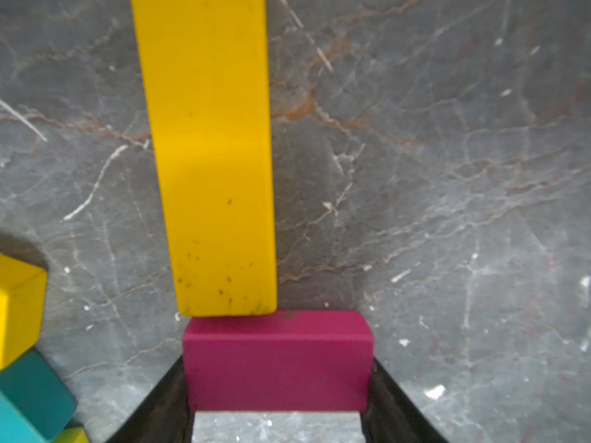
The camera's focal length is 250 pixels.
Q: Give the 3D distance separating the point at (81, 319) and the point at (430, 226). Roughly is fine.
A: Close to 13cm.
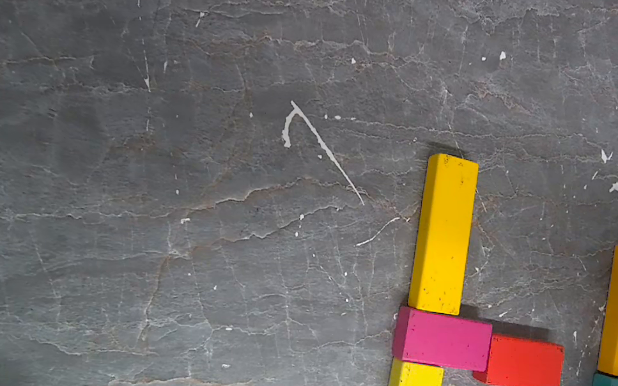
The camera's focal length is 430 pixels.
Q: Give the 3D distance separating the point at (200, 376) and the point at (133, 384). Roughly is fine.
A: Close to 3cm.
